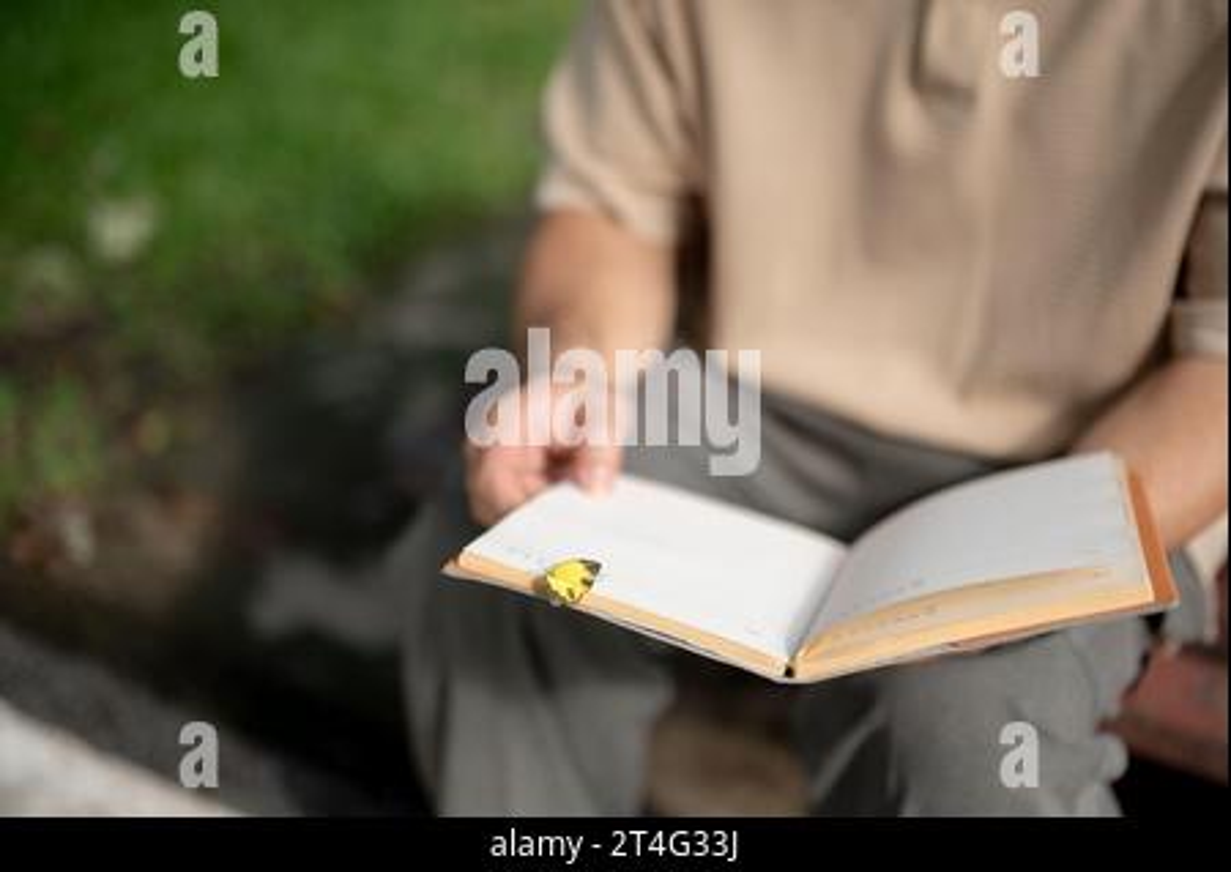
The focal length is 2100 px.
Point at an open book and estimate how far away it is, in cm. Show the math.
Pixel: (841, 586)
Edge pixels: (452, 575), (1163, 559)
Size in the image = √((1163 − 452)² + (575 − 559)²) = 711 px
Actual size ≈ 33.6 cm
Distance from the camera = focal length × actual size / size in the image = 2100 × 33.6 / 711 = 99.2 cm
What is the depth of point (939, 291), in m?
1.156
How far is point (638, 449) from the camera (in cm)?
117.6
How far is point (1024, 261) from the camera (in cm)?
112.5
